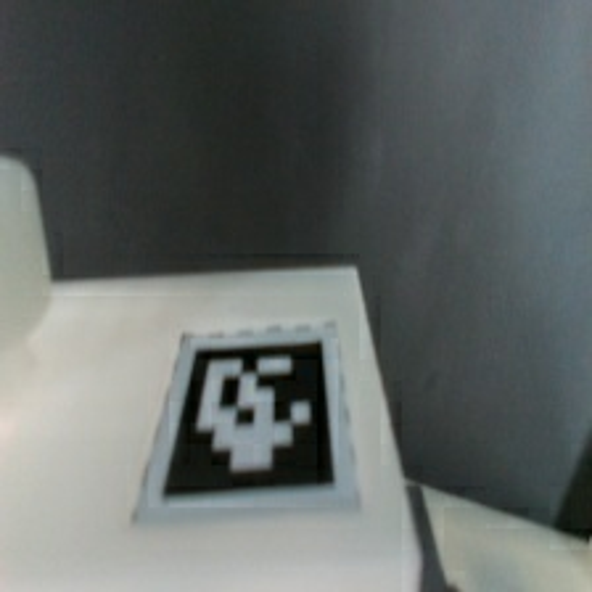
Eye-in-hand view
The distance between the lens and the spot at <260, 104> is 128 mm.
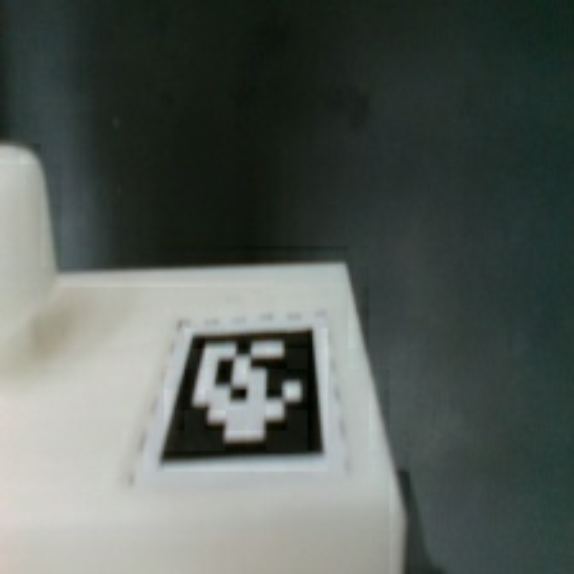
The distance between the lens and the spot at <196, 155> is 131 mm.
